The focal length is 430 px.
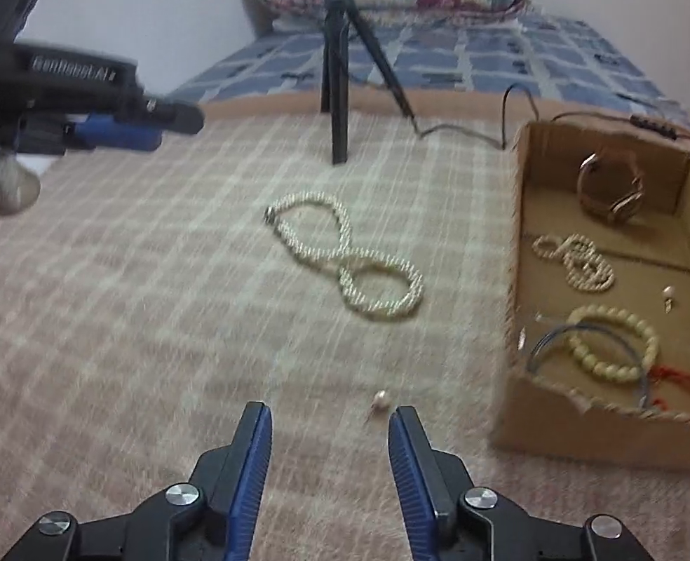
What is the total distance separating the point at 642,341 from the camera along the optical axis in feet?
0.703

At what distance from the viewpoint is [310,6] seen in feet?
3.281

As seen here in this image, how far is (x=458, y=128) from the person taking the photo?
44.9 centimetres

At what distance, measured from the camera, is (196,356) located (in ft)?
0.845

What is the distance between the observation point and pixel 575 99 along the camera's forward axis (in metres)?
0.550

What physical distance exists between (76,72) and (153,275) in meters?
0.208

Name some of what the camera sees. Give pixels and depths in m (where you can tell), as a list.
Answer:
- red cord [684,382]
- small loose pearl earring [379,399]: 0.220 m
- watch [611,184]: 0.311 m
- cardboard box [523,262]
- bead bracelet [611,340]

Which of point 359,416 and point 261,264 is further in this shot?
point 261,264

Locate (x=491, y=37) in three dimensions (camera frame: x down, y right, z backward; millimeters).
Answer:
(-576, 350, -864)

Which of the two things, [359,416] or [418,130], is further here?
[418,130]

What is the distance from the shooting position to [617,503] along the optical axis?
0.160m

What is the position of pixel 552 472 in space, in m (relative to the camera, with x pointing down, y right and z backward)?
(0.092, 0.103, -0.179)

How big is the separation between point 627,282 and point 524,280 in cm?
7.9

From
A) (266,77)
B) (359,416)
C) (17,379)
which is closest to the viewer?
(359,416)

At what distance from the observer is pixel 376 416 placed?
216mm

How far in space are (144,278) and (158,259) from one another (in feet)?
0.076

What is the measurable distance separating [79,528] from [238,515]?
0.033 m

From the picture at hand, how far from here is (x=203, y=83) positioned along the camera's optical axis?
80.9 centimetres
